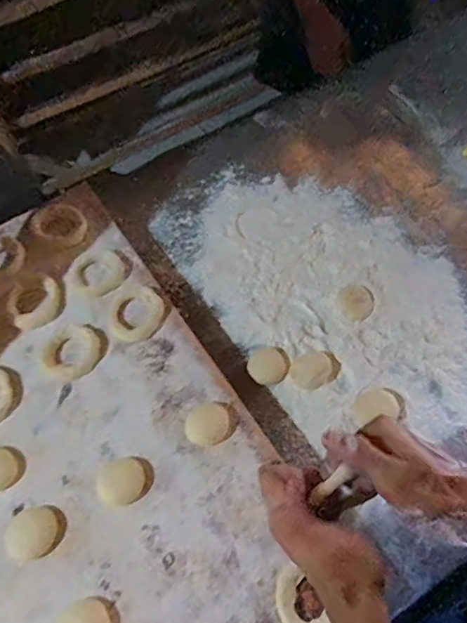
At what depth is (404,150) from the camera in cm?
73.6

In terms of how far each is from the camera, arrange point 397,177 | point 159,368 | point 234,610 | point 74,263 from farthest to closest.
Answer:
1. point 397,177
2. point 74,263
3. point 159,368
4. point 234,610

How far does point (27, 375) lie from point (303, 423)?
1.000 feet

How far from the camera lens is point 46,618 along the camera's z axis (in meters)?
0.444

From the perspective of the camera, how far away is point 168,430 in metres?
0.522

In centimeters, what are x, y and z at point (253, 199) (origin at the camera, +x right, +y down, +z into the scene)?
(2.9, -15.0, 71.6)

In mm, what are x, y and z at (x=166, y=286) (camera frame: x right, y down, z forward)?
(-82, -30, 651)

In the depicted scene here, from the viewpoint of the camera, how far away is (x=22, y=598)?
45.5 centimetres

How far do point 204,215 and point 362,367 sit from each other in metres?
0.297

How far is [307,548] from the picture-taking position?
1.099 feet

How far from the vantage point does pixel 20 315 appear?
0.602 m

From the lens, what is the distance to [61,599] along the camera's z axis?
0.451m

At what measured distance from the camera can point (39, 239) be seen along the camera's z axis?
0.652 metres

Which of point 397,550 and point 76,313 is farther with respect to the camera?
point 76,313

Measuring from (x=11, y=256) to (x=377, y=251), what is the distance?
17.67 inches

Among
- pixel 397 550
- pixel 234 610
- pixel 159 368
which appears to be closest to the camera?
pixel 234 610

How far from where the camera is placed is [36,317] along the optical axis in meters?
0.600

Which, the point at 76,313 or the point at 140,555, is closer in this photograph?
the point at 140,555

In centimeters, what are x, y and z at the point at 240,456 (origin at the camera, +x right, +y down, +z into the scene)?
(0.7, 14.5, 50.1)

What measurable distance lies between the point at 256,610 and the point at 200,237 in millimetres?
448

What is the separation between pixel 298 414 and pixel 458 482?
225 mm

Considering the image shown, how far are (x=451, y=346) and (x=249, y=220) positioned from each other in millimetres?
305

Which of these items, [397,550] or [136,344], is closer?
[397,550]
